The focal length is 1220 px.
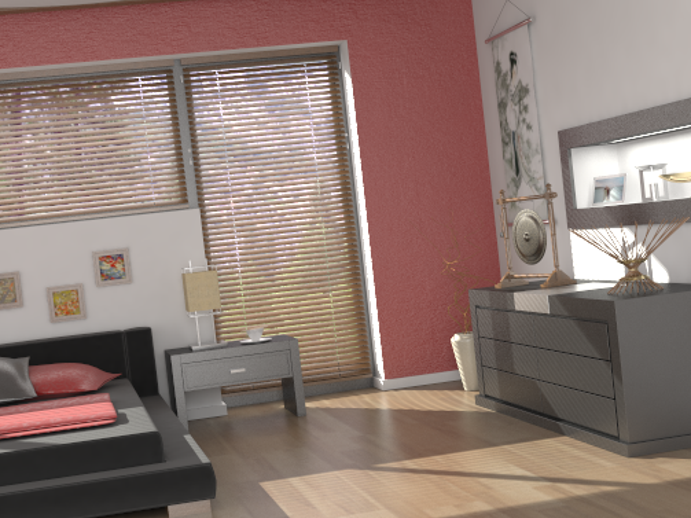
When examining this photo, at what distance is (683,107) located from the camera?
5139 mm

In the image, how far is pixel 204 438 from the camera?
6225 mm

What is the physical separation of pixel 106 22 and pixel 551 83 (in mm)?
2527

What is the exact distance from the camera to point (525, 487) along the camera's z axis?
4.41m

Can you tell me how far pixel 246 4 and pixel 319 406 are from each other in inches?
93.3

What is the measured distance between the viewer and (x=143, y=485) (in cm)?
446

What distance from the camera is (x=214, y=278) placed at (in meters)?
6.68

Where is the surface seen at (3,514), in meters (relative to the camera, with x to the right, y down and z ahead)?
(-1.24, 0.92, 4.34)

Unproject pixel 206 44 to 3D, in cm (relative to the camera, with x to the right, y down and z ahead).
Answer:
(-81, -124, 707)

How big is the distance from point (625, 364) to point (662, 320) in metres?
0.23

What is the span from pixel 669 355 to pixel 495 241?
2763 millimetres

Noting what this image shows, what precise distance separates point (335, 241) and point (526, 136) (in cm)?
136

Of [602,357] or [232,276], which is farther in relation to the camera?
[232,276]

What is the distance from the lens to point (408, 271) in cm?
735

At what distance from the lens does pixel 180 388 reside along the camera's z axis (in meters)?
6.49

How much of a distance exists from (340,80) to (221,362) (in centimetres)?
199

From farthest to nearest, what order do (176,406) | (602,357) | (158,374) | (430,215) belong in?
1. (430,215)
2. (158,374)
3. (176,406)
4. (602,357)

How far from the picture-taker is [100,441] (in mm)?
4578

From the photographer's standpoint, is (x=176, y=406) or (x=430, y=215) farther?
(x=430, y=215)

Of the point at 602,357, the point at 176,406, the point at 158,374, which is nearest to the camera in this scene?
the point at 602,357

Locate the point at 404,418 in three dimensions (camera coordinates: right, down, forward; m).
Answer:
(0.30, 0.81, 6.21)

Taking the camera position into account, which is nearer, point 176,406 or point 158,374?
point 176,406

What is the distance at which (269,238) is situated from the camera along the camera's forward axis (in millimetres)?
7337
